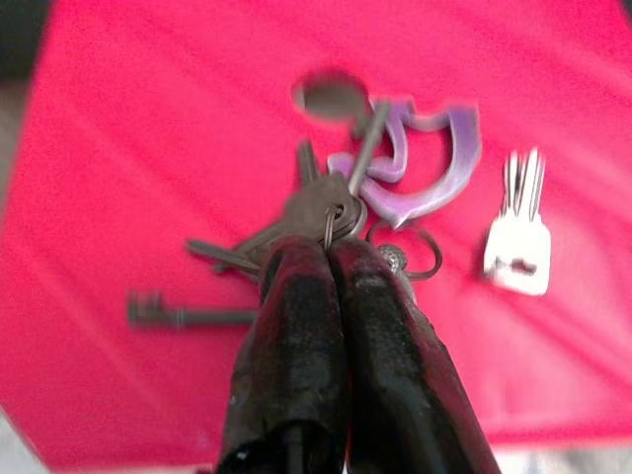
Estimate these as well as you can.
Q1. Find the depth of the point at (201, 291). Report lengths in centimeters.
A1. 12.9

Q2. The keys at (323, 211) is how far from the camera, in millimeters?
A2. 121

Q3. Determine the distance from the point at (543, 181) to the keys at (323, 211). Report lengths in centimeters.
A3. 7.5

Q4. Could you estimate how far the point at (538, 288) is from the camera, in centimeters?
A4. 11.9

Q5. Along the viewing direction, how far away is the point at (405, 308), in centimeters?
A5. 6.5

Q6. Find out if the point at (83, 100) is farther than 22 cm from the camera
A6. No

